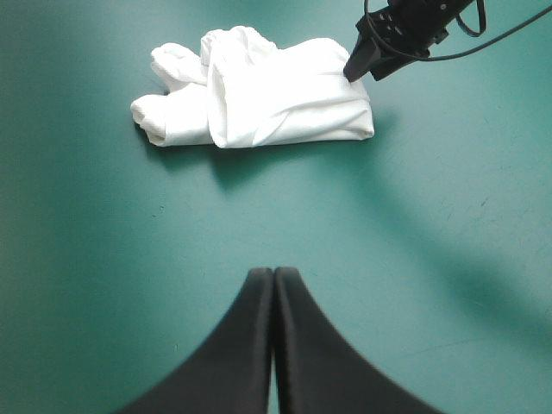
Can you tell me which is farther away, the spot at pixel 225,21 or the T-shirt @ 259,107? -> the spot at pixel 225,21
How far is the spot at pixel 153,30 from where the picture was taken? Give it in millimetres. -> The camera is 616 mm from the spot at pixel 153,30.
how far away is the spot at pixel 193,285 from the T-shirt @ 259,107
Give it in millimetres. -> Estimated: 204 mm.
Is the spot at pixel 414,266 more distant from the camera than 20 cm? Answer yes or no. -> Yes.
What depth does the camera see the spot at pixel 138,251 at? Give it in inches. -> Looks like 17.1 in.
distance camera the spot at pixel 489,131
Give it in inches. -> The camera is 22.7 in from the spot at pixel 489,131.
